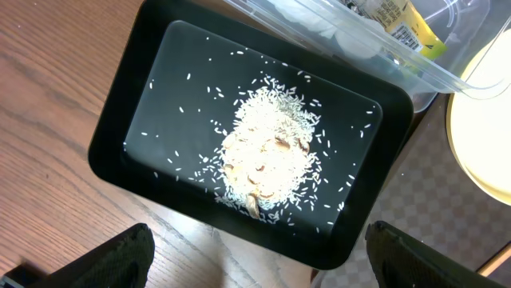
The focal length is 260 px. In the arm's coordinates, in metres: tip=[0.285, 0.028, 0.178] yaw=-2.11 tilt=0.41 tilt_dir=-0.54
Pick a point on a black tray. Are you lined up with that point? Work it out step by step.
Black tray: at (184, 35)
Where the gripper would land: (256, 167)
Offset right in the image: about -0.078 m
Offset up in the image: about 0.141 m
Image right, in the arm's axes = (cos(yaw), sin(yaw)) = (cos(-2.11), sin(-2.11)) = (-0.513, -0.858)
Image up, in the arm's axes = (-sin(yaw), cos(yaw)) = (0.858, -0.513)
Move = offset right * image right + offset up * image up = -0.078 * (-0.513, -0.858) + 0.141 * (0.858, -0.513) = (0.161, -0.005) m
Goal = tip + move = (0.285, 0.028) + (0.161, -0.005) = (0.446, 0.023) m
Distance to move = sqrt(0.161^2 + (-0.005)^2) = 0.161 m
Lined up (within 0.02 m)? 0.161 >= 0.02, so no
